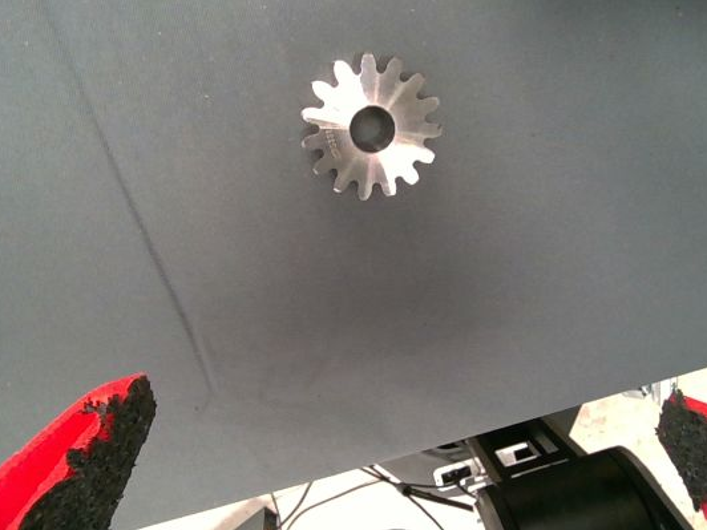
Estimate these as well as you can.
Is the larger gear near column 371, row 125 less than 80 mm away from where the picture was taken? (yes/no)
No
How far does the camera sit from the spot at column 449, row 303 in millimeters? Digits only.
255
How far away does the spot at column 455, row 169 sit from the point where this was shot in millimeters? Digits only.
232
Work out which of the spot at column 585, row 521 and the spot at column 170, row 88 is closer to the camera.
spot at column 170, row 88
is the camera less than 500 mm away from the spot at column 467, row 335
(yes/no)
Yes
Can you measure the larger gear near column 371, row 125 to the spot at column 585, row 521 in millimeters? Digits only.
507
